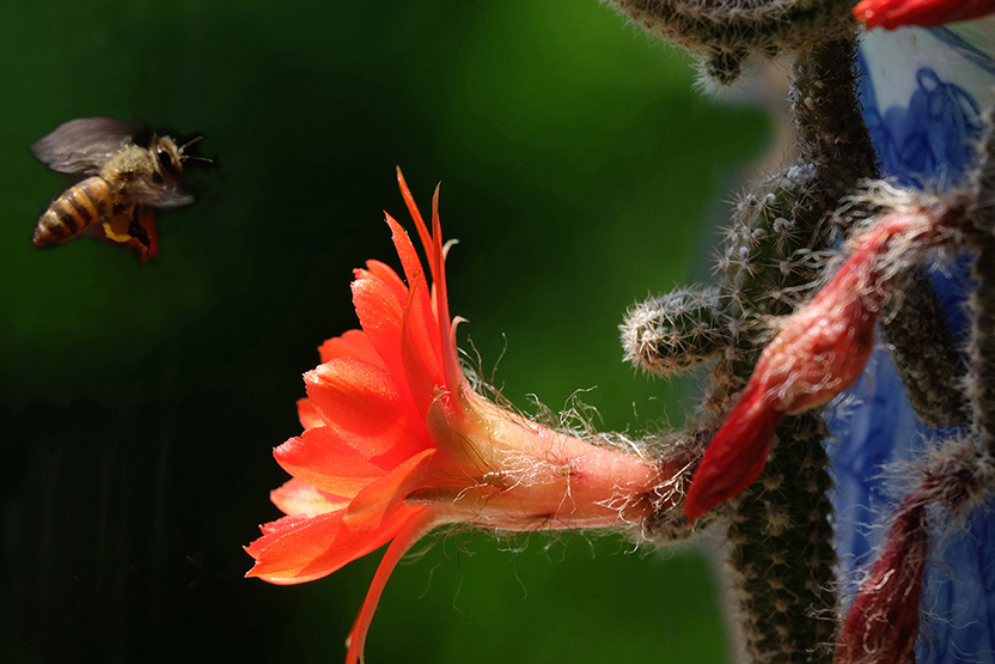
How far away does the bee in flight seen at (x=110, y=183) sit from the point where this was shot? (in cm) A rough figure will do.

8 centimeters.

